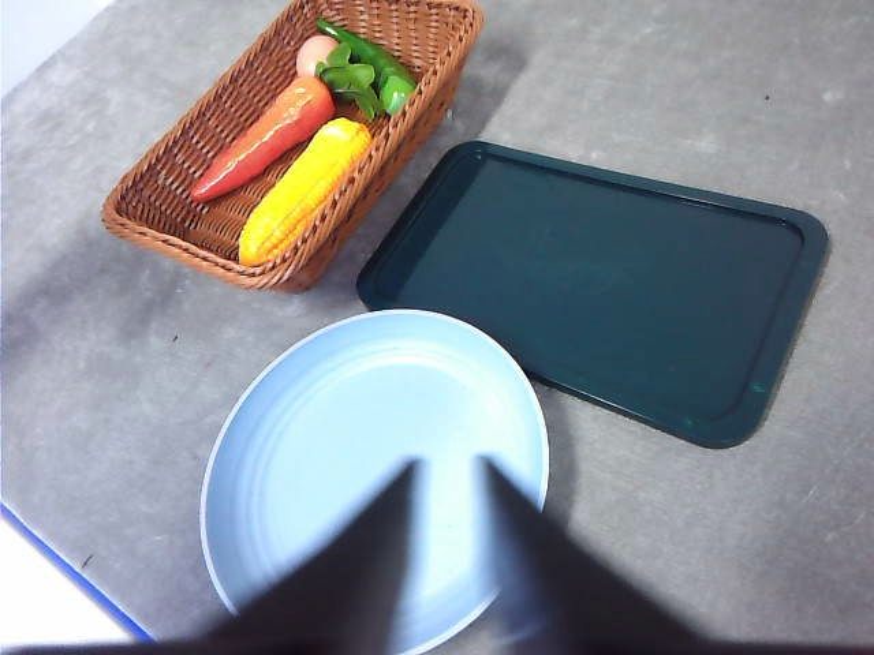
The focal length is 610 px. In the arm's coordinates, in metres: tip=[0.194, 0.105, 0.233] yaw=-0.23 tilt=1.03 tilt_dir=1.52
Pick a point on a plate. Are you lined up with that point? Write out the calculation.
Plate: pixel (288, 425)
Where the gripper would land if it went straight down: (576, 650)
Offset right in the image ≈ -0.163 m
Offset up in the image ≈ 0.131 m
Image right, in the arm's axes = (cos(yaw), sin(yaw)) = (cos(-0.23), sin(-0.23)) = (0.974, -0.228)
Image up, in the arm's axes = (-sin(yaw), cos(yaw)) = (0.228, 0.974)
Move = offset right * image right + offset up * image up = -0.163 * (0.974, -0.228) + 0.131 * (0.228, 0.974) = (-0.129, 0.165) m
New position = tip + move = (0.194, 0.105) + (-0.129, 0.165) = (0.065, 0.270) m
Length of the move = sqrt((-0.129)^2 + 0.165^2) = 0.209 m
Lined up (within 0.02 m)? 0.209 >= 0.02, so no
